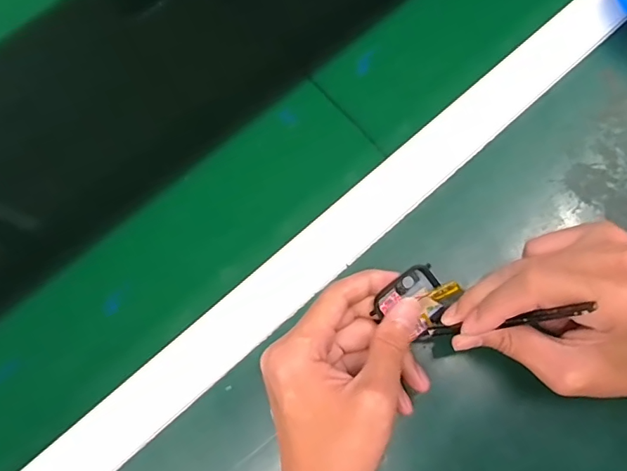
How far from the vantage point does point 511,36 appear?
0.39 m

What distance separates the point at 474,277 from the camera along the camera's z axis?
13.20 inches

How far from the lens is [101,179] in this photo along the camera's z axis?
0.90 m

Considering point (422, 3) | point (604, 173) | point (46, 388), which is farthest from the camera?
point (422, 3)

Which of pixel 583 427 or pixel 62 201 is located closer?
pixel 583 427

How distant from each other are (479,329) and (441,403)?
0.295 feet

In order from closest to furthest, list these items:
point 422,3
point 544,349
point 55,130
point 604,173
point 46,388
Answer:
point 544,349
point 604,173
point 46,388
point 422,3
point 55,130

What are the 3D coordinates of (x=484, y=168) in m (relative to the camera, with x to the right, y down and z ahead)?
(0.127, -0.049, 0.354)

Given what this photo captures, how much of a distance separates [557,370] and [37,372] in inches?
14.33

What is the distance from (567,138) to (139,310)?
0.35 meters

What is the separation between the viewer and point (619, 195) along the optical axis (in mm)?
337

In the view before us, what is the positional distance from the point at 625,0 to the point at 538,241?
22.2 cm

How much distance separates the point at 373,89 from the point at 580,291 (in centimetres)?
23.9

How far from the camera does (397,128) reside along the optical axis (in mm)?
380

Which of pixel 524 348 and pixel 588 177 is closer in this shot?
pixel 524 348

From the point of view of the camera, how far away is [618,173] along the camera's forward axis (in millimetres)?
341

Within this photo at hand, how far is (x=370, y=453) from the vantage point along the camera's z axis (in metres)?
0.25

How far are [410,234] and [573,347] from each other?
0.439 ft

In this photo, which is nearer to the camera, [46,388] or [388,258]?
[388,258]

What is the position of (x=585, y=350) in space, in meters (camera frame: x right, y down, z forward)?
(0.141, 0.059, 0.243)

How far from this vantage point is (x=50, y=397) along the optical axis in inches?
15.38

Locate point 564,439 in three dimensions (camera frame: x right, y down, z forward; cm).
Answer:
(16.2, 13.1, 30.3)

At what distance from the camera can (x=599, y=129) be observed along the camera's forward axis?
35.2 centimetres
